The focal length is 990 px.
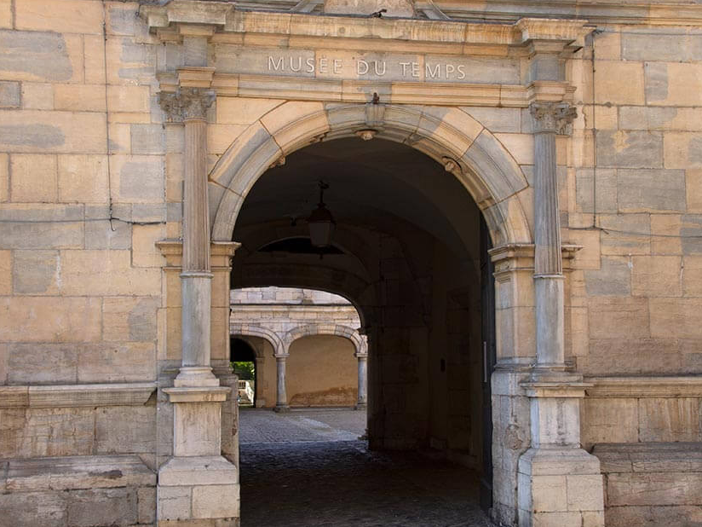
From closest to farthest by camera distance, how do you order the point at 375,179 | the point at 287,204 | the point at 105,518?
the point at 105,518, the point at 375,179, the point at 287,204

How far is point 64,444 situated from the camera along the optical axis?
6.73 meters

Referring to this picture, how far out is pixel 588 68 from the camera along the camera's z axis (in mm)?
7655

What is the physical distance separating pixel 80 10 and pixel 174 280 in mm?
2033

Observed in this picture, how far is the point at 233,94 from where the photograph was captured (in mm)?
7080

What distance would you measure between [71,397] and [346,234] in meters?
7.90

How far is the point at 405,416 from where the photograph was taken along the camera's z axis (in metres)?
13.6

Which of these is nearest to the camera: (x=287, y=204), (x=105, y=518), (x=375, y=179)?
(x=105, y=518)

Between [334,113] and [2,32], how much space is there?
7.86ft

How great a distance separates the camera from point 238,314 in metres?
26.6

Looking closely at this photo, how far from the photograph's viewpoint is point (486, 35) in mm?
7358

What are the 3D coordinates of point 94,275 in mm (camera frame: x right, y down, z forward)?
(-1785, 80, 6885)

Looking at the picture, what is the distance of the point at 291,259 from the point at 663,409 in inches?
417

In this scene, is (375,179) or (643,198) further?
(375,179)

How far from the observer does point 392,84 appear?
7299 millimetres

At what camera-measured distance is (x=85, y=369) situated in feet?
22.4

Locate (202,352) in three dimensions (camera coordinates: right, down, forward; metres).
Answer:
(-1.02, 0.61, 6.75)

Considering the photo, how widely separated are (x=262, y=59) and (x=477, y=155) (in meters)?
1.74

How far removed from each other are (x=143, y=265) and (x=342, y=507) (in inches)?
122

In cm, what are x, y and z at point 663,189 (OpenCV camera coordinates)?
(243, -57, 767)

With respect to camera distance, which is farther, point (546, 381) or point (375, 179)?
point (375, 179)

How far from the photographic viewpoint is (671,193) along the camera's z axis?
7.68m

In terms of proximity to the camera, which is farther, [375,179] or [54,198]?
[375,179]
